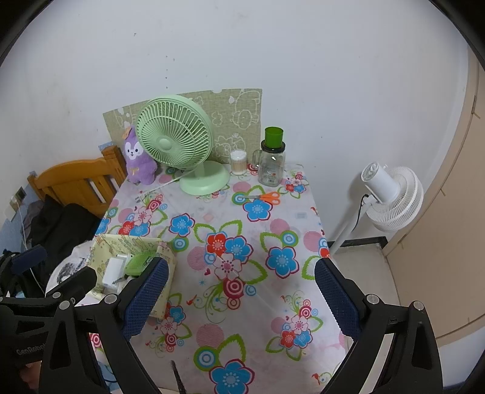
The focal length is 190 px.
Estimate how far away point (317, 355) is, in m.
0.264
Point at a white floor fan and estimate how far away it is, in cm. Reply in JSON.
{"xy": [391, 197], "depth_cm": 54.1}
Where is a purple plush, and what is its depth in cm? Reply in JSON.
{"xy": [138, 160], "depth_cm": 57.2}
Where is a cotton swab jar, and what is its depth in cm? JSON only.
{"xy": [238, 162], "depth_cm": 61.1}
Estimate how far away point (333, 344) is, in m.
0.275
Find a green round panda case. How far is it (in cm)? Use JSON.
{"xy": [138, 262], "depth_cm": 35.7}
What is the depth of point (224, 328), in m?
0.324
